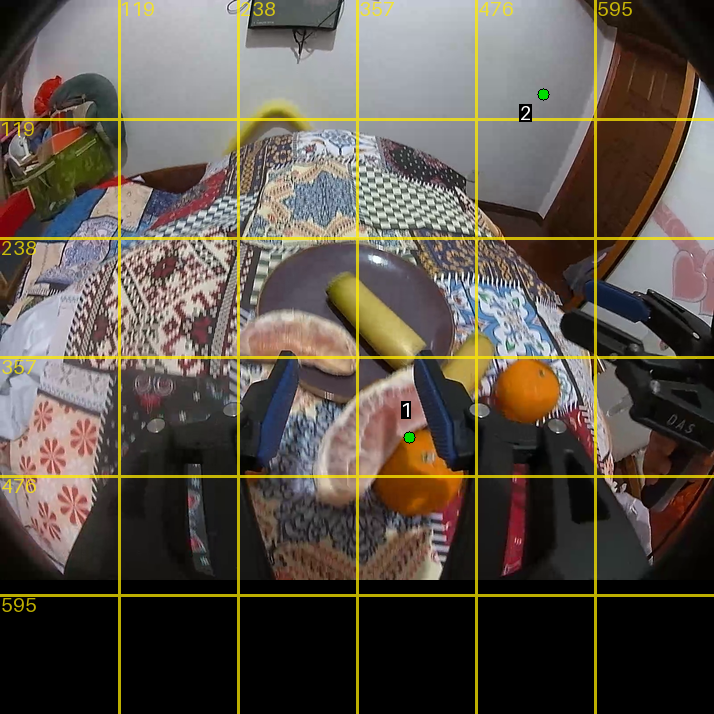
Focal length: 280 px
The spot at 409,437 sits 16.5cm from the camera.
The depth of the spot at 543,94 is 114.9cm.
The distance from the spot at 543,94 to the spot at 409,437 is 206.3cm.
